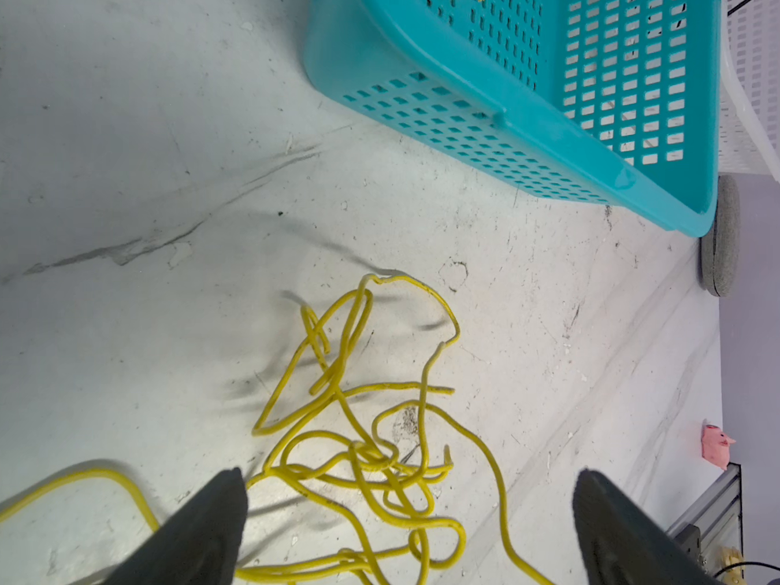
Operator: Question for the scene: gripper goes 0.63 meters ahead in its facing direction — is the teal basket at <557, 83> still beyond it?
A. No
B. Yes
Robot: A
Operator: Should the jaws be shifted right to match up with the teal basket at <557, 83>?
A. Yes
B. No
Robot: A
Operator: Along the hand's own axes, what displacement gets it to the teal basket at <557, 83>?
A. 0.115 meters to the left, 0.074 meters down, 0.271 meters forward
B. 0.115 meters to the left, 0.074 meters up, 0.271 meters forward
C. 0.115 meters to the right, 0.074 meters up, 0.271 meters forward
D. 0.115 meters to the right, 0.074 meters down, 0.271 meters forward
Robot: C
